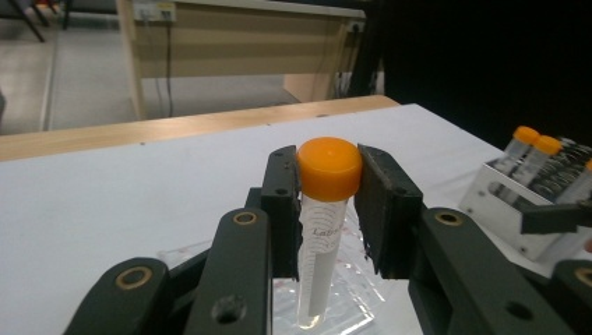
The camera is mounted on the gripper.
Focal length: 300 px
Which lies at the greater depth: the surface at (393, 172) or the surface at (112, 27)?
the surface at (112, 27)
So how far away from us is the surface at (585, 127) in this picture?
0.89 meters
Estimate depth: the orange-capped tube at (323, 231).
0.10 meters
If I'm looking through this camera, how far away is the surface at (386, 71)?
1.62 meters
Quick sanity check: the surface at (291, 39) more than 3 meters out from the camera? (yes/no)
no
